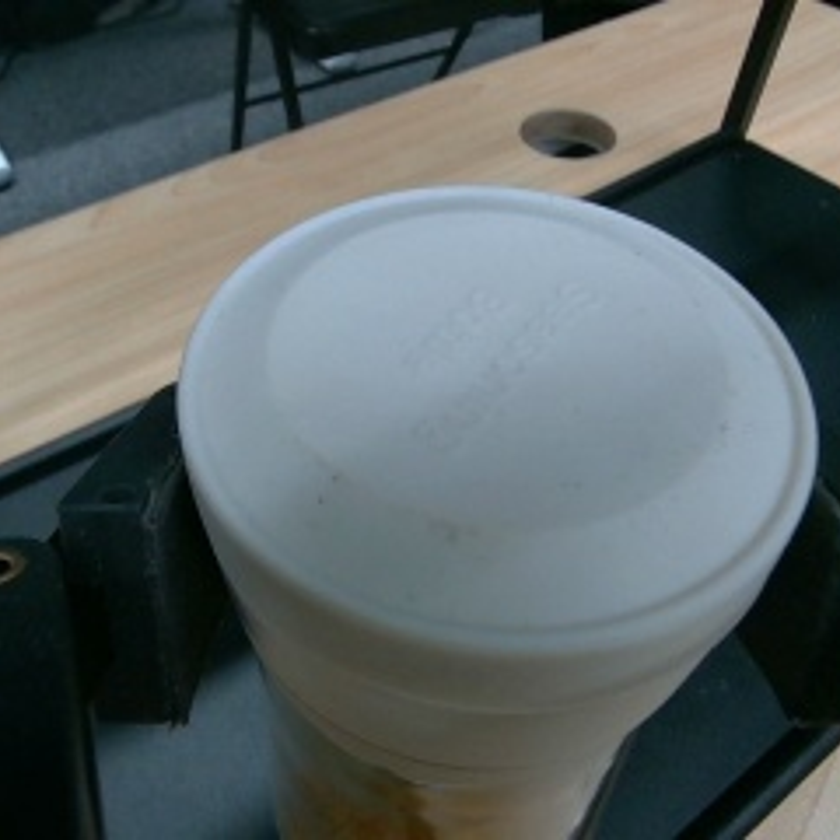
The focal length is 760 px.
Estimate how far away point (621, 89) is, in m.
0.423
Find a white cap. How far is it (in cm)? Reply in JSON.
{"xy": [498, 414], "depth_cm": 5.5}
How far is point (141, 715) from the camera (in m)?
0.078
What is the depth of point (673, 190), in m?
0.334
